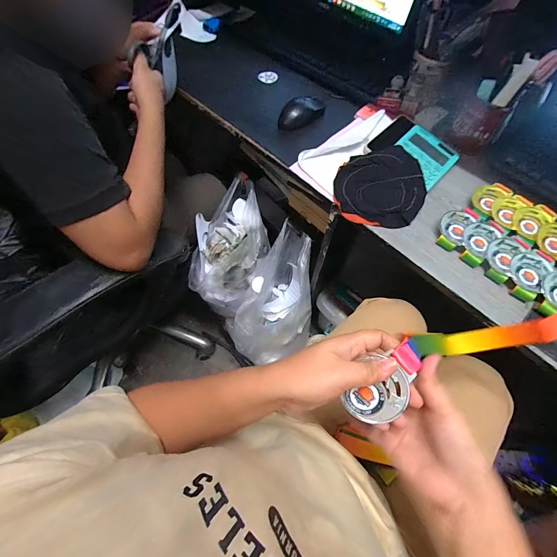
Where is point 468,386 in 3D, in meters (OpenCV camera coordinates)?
(0.303, 0.172, 0.469)

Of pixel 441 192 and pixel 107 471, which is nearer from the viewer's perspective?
pixel 107 471

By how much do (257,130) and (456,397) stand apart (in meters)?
0.611

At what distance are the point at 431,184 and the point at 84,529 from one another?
23.87 inches

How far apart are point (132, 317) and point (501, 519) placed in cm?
66.4

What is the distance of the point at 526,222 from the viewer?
47.8 centimetres

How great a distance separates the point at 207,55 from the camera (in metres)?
0.723

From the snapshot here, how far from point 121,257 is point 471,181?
0.630 metres

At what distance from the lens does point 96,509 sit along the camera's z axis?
7.22 inches

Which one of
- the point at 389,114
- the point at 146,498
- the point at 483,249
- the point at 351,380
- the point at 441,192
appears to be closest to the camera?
the point at 146,498

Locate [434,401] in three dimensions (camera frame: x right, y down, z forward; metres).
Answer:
(0.137, 0.109, 0.259)

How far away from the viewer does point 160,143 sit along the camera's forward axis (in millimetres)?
475

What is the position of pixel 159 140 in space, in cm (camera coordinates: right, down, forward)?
(-19.1, -22.3, 47.4)

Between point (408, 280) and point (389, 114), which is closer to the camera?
point (389, 114)

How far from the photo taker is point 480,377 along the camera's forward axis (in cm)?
46.6

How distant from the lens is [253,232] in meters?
0.726

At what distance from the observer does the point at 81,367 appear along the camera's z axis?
674mm

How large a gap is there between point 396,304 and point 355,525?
0.355 meters

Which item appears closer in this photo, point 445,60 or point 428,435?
point 428,435

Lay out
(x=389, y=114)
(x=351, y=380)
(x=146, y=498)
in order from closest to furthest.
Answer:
(x=146, y=498) → (x=351, y=380) → (x=389, y=114)

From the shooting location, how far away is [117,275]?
0.460 m

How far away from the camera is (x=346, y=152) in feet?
1.798

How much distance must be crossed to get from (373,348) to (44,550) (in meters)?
0.265
